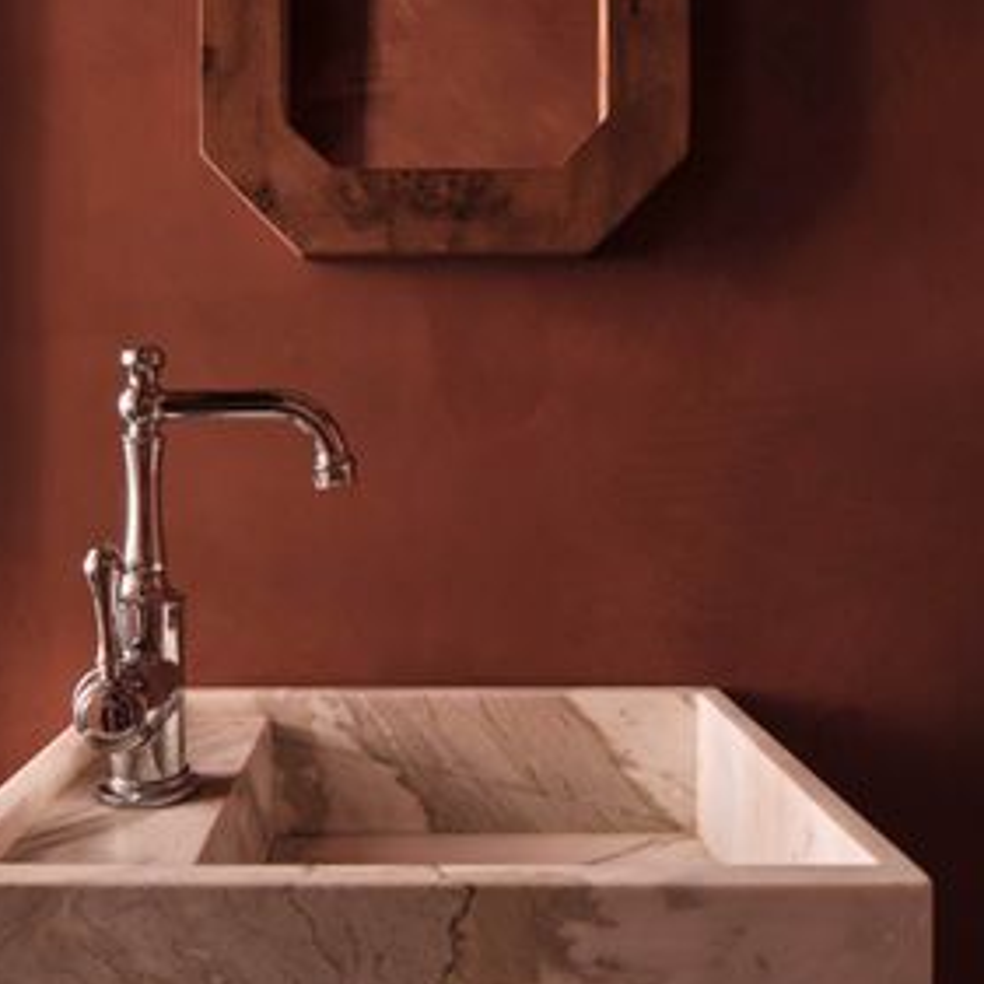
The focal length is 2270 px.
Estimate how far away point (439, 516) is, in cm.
143.1
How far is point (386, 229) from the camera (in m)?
1.41
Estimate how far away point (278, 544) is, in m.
1.43
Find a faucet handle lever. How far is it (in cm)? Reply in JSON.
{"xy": [110, 677], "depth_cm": 120.5}
